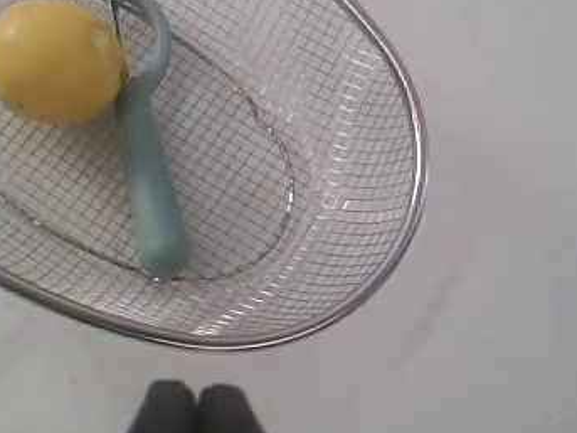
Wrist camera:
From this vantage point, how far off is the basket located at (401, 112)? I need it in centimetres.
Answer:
~38.8 centimetres
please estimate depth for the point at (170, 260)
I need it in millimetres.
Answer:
~375 millimetres
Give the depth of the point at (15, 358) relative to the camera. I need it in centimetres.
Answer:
~36.6 centimetres
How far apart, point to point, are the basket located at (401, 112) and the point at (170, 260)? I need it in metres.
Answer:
~0.125 metres
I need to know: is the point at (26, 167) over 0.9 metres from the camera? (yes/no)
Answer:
No
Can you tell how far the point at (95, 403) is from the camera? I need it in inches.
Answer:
~14.4 inches
